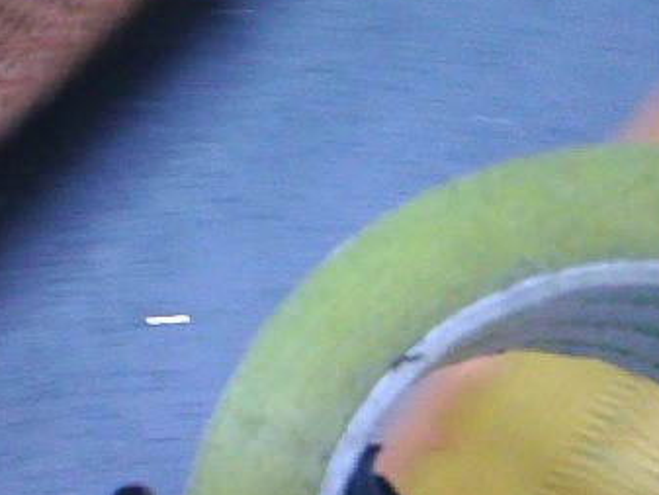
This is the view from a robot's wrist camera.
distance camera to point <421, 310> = 111 millimetres
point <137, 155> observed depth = 394 millimetres
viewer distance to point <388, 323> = 110 millimetres
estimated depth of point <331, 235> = 387 millimetres
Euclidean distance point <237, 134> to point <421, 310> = 305 millimetres
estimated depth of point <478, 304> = 113 millimetres
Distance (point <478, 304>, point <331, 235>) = 274 millimetres
